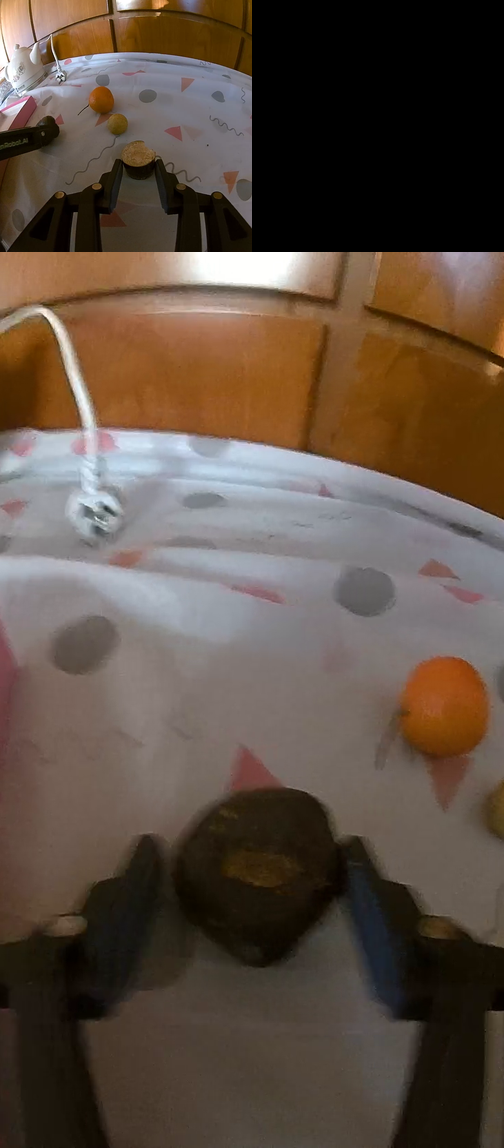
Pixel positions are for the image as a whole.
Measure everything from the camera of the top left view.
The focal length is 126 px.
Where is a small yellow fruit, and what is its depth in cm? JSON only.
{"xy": [118, 123], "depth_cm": 15.1}
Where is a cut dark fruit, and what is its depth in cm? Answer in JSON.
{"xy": [138, 160], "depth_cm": 11.1}
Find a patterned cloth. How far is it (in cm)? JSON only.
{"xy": [182, 101], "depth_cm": 20.0}
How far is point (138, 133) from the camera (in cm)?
16.1
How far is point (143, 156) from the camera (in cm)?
11.3
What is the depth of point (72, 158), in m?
0.14
